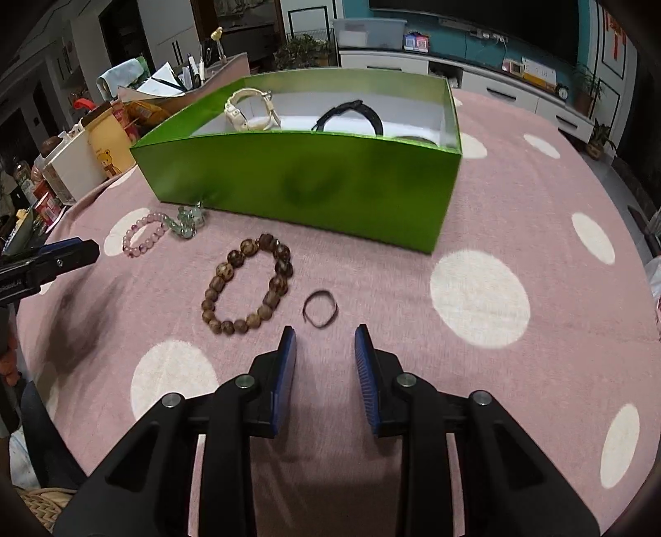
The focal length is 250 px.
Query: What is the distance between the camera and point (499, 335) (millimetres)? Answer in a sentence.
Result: The range from the camera to point (499, 335) is 118 millimetres.
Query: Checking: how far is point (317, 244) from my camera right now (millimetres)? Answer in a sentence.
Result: From the lens, point (317, 244) is about 169 millimetres away.
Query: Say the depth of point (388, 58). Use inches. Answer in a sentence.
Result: Relative to the camera, point (388, 58) sits at a depth of 47.6 inches.
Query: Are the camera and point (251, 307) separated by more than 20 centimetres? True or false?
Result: False.
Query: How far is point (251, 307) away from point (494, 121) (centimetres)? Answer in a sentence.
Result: The distance from point (251, 307) to point (494, 121) is 43.2 centimetres.
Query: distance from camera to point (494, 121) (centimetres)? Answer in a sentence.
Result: Measured from the camera, point (494, 121) is 29.1 centimetres away.
